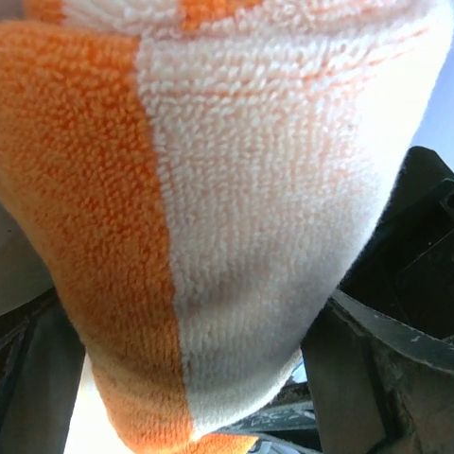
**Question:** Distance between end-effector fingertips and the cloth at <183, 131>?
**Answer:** 100 mm

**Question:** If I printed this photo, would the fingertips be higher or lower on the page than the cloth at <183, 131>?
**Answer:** lower

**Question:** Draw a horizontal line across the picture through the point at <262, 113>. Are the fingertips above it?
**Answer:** no

